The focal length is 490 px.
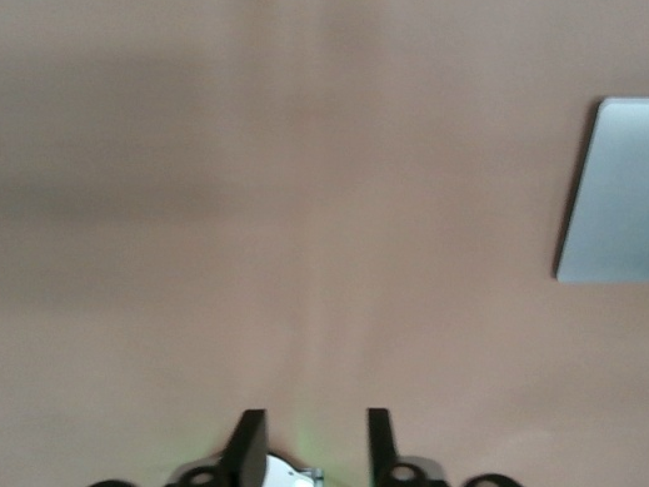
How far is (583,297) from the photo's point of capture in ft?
1.87

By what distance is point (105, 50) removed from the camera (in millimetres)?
438

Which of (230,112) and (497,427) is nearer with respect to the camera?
(230,112)

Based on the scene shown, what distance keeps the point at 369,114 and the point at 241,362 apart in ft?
1.11

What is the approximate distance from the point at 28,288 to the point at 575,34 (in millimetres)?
622

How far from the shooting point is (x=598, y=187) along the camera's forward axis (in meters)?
0.50

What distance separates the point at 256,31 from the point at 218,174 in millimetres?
140

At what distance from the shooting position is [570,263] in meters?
0.54

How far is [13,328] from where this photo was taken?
0.58 metres

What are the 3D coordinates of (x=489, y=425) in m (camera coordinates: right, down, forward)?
(0.235, 0.258, 0.672)

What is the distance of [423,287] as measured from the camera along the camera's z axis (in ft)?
1.84

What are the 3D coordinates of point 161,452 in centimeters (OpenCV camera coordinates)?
(-22.8, 29.3, 68.2)

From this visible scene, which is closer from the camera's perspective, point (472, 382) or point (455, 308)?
point (455, 308)

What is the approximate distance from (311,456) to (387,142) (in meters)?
0.47

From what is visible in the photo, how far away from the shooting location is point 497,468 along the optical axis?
71.7cm

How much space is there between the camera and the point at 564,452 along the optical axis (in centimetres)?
70.3

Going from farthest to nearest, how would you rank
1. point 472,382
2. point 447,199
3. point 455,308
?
point 472,382
point 455,308
point 447,199

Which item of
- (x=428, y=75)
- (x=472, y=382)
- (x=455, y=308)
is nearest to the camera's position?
(x=428, y=75)

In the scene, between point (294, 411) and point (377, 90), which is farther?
point (294, 411)

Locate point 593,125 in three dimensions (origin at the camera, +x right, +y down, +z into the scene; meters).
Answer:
(0.270, -0.118, 0.473)

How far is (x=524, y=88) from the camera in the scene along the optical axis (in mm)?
456

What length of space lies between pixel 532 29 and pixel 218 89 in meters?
0.29

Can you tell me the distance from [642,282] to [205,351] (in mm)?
533
